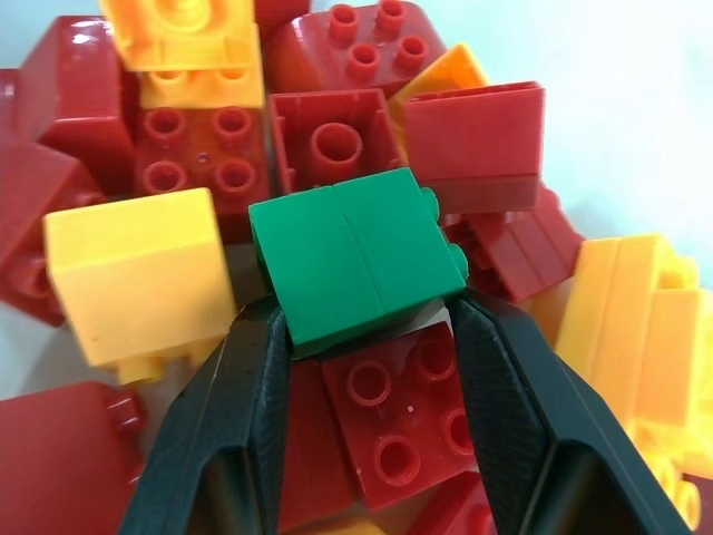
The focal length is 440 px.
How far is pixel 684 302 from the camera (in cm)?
9.7

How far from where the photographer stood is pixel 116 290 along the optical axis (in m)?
0.083

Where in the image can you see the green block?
(353, 258)

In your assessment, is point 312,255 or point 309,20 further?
point 309,20

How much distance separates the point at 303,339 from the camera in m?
0.080

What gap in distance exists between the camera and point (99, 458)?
8.0cm

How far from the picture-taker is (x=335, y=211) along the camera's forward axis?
0.090 meters

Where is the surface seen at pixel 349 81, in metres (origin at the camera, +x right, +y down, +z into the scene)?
(0.000, -0.052, 0.124)

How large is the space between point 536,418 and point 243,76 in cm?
9.8

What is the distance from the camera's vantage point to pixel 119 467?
8.0 centimetres

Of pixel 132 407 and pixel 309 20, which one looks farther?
pixel 309 20

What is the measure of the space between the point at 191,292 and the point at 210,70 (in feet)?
0.181

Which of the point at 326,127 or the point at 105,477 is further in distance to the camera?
the point at 326,127

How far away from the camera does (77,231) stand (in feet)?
0.264

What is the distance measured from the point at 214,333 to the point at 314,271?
1.04 inches

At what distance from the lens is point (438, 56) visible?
0.429 feet

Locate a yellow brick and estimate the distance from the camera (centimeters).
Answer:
(138, 276), 8.3 centimeters

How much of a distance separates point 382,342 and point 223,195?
51 mm

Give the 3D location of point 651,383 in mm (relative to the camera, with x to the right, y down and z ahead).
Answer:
(64, 25, 92)
